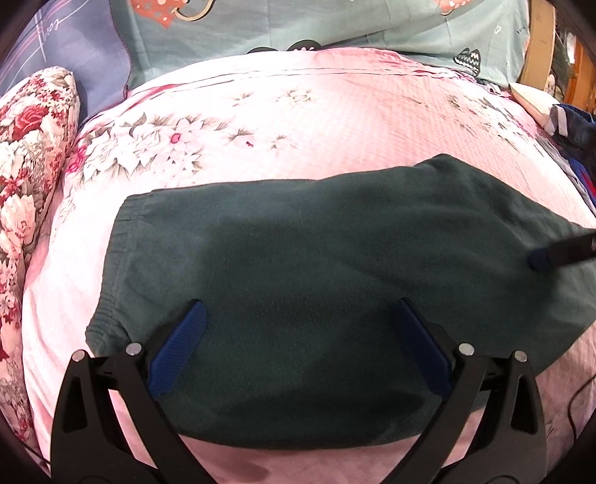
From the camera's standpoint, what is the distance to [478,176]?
0.14m

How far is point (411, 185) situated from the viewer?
0.14m

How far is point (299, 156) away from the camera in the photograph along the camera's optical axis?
0.561 ft

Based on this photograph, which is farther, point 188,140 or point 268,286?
point 188,140

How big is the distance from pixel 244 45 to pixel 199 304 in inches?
17.21

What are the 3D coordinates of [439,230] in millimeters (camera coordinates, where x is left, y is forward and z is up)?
(-86, 120, 4)

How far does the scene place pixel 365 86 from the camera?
0.862 ft

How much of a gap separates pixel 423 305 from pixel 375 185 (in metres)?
0.08

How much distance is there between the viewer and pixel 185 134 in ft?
0.64

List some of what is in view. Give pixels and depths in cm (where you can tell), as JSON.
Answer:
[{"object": "pink bedspread", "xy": [298, 104], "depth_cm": 22.3}, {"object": "flowered pillow", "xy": [26, 179]}, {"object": "dark green pants", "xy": [317, 290], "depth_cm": 10.2}]

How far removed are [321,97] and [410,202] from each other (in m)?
0.18

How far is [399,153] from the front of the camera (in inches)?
6.96

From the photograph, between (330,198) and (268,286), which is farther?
(330,198)

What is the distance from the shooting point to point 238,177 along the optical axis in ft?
0.52

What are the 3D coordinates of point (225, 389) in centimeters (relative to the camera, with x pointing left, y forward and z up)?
(3.2, 8.0, -6.7)

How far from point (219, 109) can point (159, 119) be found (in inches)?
3.31

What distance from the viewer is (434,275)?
106mm

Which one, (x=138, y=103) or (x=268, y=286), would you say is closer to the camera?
(x=268, y=286)
